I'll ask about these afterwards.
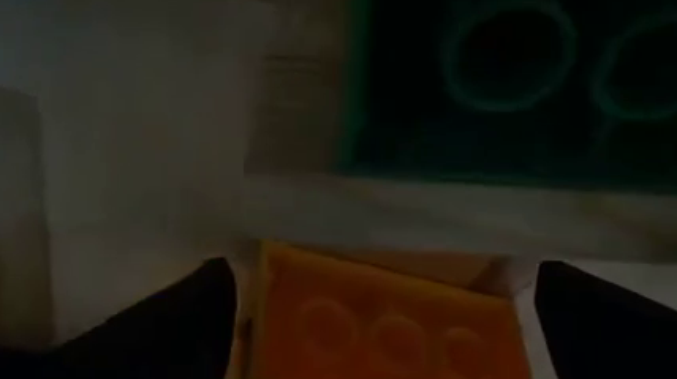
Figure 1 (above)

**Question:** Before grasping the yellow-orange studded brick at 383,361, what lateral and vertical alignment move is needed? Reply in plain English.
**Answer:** 3 mm to the left and 7 mm down, then it's aligned.

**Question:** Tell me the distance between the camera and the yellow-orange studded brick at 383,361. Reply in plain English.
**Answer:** Depth: 98 mm.

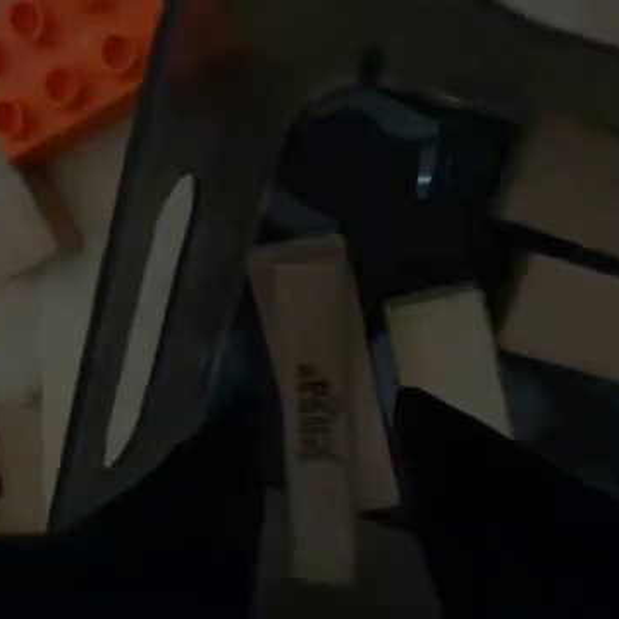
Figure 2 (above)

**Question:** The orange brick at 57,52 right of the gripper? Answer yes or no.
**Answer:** no

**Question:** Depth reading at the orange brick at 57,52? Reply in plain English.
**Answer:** Around 131 mm.

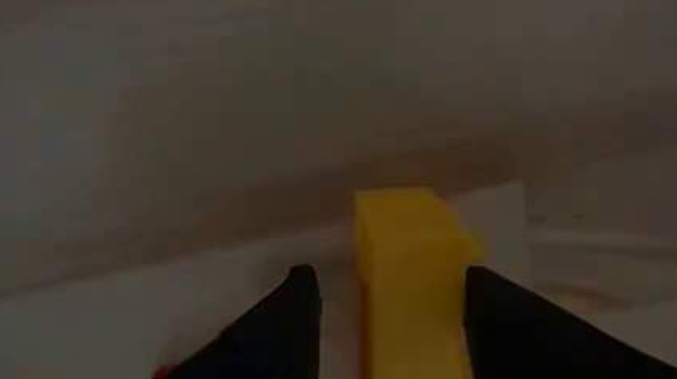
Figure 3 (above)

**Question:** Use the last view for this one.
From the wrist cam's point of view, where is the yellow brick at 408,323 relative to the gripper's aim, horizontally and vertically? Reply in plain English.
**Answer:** 2 mm to the right and 5 mm down, roughly.

